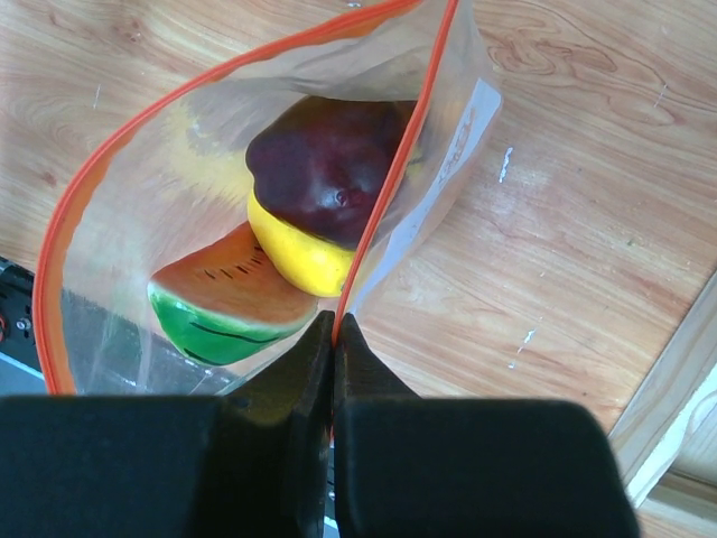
- I'm trying to figure out if the point at (114, 302) or the point at (201, 20) is closer to the camera. Which?
- The point at (201, 20).
- the depth at the point at (695, 494)? (Unit: centimetres)
- 34.6 cm.
- Which object, the point at (324, 349) or the point at (493, 283), has more distance to the camera?
- The point at (493, 283).
- I want to know how far the point at (695, 494) is from the point at (556, 379). (Unit: centimetres)
- 13.4 cm.
- The point at (615, 290) closer than 20 cm to the lens?
- No.
- Camera distance of the point at (556, 379)? (Unit: centimetres)
- 37.1 cm.
